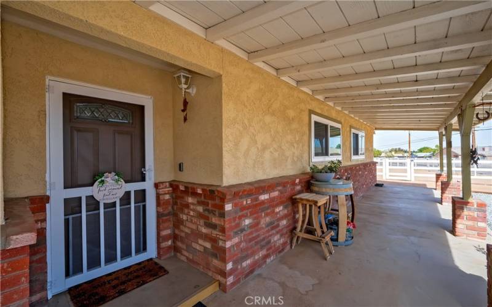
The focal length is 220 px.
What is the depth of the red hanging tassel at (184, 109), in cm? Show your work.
Opposite edges: (185, 93), (183, 122)
Actual span ≈ 40.2 cm
Span in the image = √((185 - 183)² + (122 - 93)²) = 29 px
Distance from the camera = focal length × actual span / span in the image = 220 × 40.2 / 29 = 305.0 cm
